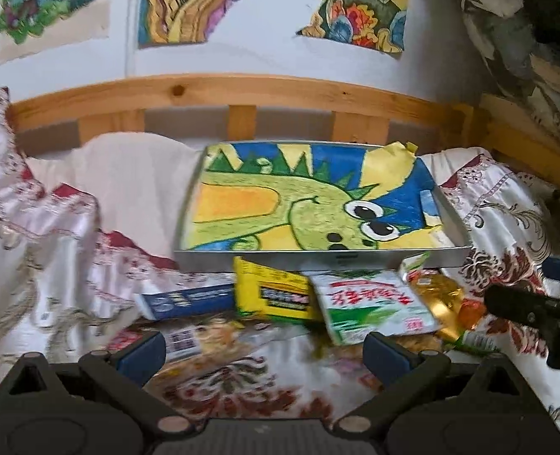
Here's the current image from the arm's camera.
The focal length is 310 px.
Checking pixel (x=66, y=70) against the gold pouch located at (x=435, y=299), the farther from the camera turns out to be pixel (x=66, y=70).
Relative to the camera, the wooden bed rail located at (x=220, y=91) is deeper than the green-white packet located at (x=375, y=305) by twenty-two centimetres.
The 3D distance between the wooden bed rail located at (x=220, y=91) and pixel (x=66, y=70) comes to thirty centimetres.
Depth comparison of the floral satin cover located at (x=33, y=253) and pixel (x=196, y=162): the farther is pixel (x=196, y=162).
